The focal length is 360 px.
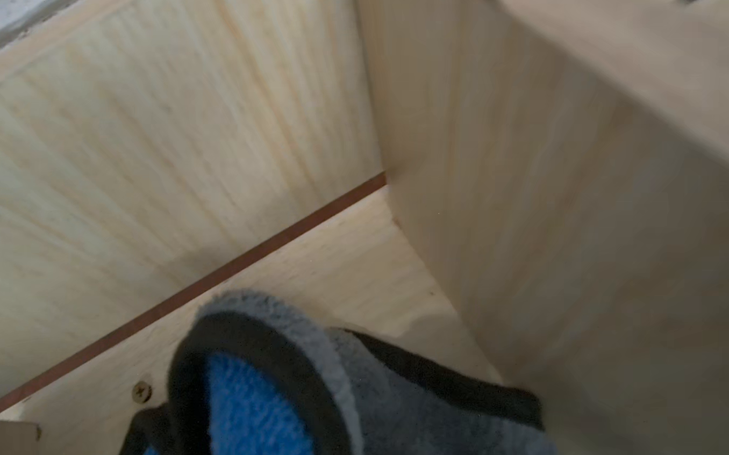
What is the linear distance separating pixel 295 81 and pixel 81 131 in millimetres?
54

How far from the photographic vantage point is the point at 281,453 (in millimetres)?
58

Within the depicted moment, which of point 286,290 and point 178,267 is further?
point 286,290

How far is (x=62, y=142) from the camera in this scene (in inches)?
2.86

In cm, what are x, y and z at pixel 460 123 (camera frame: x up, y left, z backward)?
(1.9, -1.8, -7.3)

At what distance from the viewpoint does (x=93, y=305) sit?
117 millimetres

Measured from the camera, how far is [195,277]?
0.449 feet

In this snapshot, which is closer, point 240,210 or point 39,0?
point 240,210

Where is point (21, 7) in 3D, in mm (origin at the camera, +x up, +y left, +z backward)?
(149, 246, -214)

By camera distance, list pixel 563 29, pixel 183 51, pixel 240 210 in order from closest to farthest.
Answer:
pixel 563 29, pixel 183 51, pixel 240 210

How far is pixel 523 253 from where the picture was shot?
0.256 feet

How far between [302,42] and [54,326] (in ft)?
0.421

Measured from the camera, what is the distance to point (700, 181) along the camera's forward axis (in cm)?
4.3

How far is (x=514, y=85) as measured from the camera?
5.7 cm

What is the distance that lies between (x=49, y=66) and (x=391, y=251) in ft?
0.407

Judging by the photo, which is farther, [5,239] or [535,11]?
[5,239]

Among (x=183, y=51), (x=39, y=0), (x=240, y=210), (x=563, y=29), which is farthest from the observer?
(x=39, y=0)

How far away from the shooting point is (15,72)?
59mm

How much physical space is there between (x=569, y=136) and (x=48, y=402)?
0.209 meters

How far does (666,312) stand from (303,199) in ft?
0.334

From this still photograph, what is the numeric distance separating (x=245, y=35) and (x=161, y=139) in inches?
1.30

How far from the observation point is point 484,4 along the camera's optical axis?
0.174ft

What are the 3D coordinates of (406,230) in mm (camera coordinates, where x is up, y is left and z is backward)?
(-1, -15, -150)
